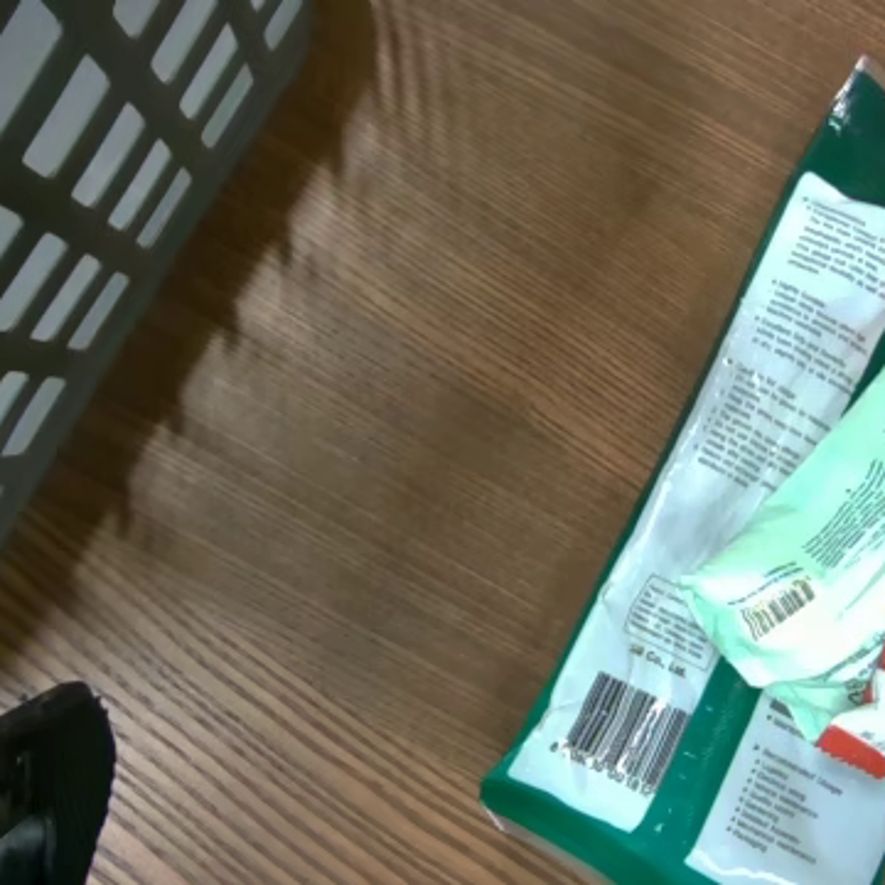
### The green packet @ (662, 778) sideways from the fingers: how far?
0.044 m to the right, more or less.

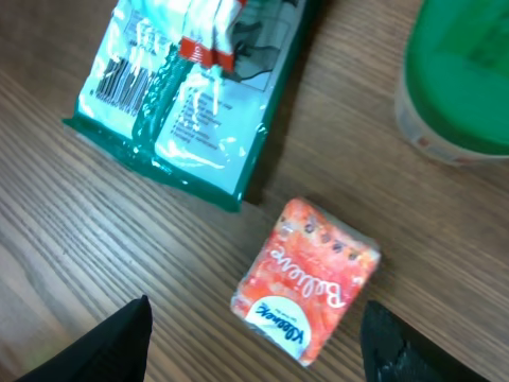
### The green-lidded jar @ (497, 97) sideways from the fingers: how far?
0.070 m to the right, more or less.

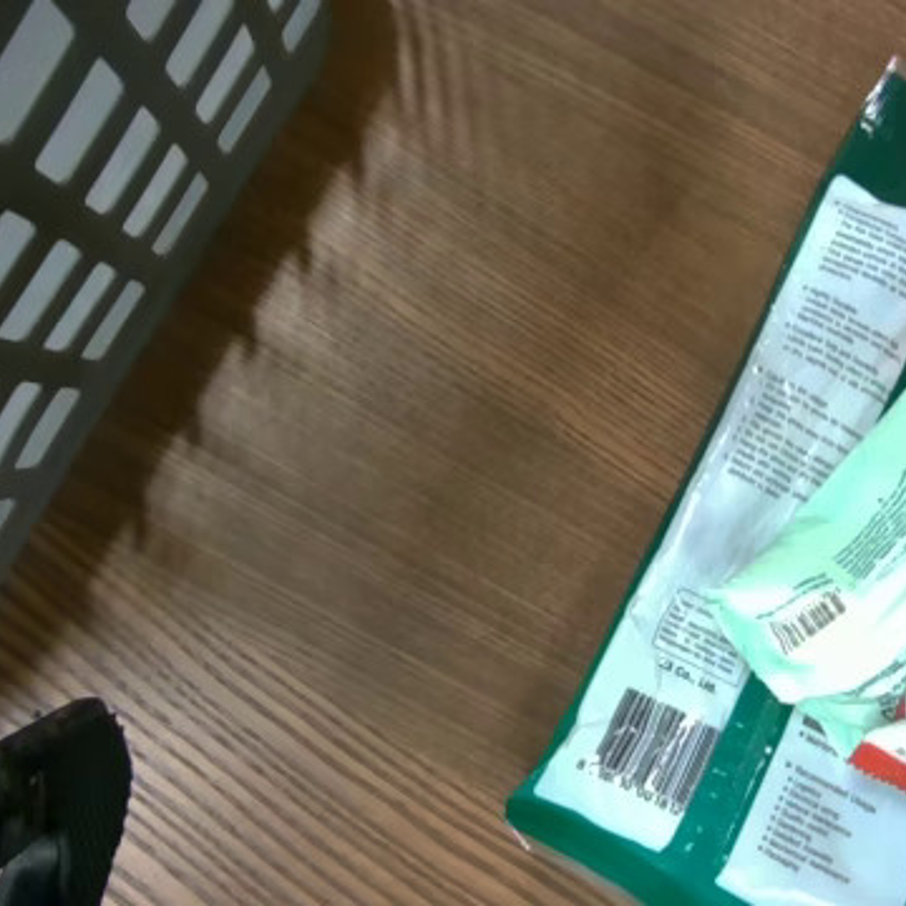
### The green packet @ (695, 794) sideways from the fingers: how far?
0.046 m to the right, more or less.

